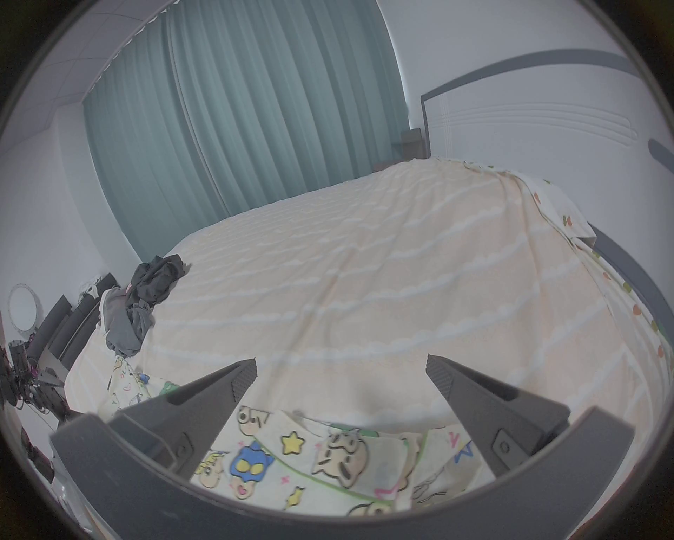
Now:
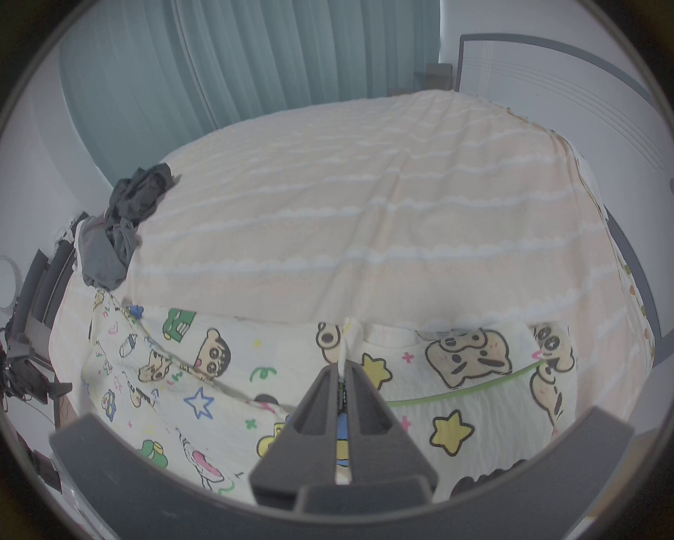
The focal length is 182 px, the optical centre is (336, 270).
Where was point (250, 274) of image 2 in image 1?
[216, 365]
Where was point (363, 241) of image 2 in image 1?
[288, 345]
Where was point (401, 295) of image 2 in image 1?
[304, 391]
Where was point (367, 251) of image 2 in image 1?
[288, 353]
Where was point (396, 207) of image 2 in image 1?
[324, 310]
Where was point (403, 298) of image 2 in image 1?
[305, 394]
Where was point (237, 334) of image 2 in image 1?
hidden
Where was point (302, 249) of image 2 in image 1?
[250, 349]
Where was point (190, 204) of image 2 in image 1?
[191, 298]
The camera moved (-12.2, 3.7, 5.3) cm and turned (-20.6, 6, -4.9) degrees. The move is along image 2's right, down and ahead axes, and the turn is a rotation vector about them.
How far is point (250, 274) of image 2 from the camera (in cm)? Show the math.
Same point in image 1: (216, 365)
Lens distortion: too large to triangulate
Depth by eye: about 18.7 cm
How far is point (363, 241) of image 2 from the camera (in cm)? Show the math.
Same point in image 1: (288, 345)
Lens distortion: small
With the camera's turn undone = (288, 345) rotated by (20.6, -6, 4.9) degrees = (268, 272)
Shift in x = 268 - 363 = -95 px
Pixels from centre = 268 - 336 = -68 px
Depth = (focal length * move right - pixels from centre * move ahead) / shift = (182 * (-12.2) - (-68) * 5.3) / (-95) = (-2220.4 - (-360.4)) / (-95) = -1860 / (-95) = 19.6 cm
